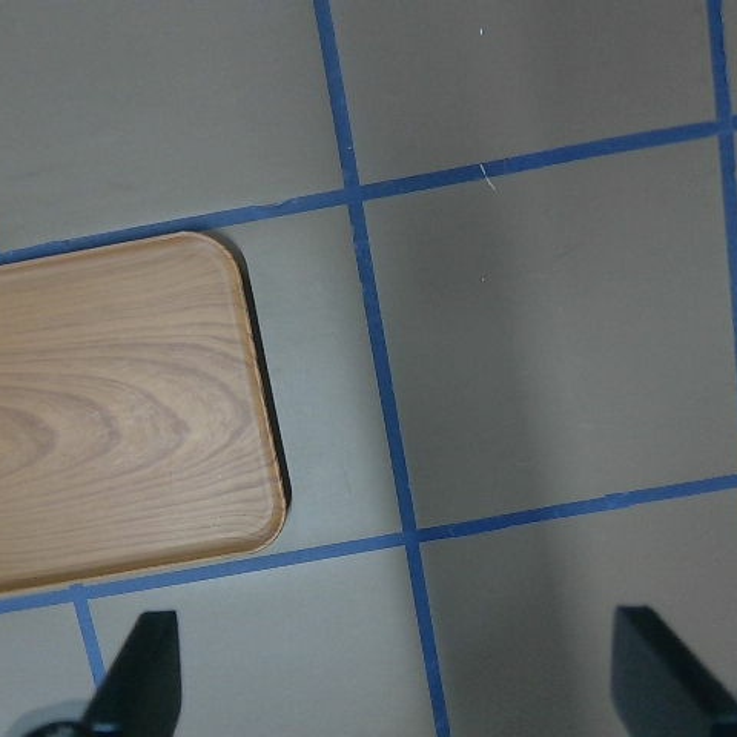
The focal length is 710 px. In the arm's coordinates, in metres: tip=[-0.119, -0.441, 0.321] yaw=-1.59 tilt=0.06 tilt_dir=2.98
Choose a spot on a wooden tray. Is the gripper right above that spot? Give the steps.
Wooden tray: at (52, 418)
Going straight down, the gripper lands at: (358, 375)
Gap right in the image ≈ -0.210 m
Gap up in the image ≈ -0.027 m
Image right, in the arm's axes = (cos(yaw), sin(yaw)) = (cos(-1.59), sin(-1.59)) = (-0.019, -1.000)
Image up, in the arm's axes = (-sin(yaw), cos(yaw)) = (1.000, -0.019)
Move = gap right × image right + gap up × image up = -0.210 × (-0.019, -1.000) + (-0.027) × (1.000, -0.019) = (-0.023, 0.211) m
Goal = tip + move = (-0.119, -0.441) + (-0.023, 0.211) = (-0.142, -0.230) m
Length of the move = √((-0.023)² + 0.211²) = 0.212 m
Lined up (within 0.02 m)? 0.212 ≥ 0.02, so no
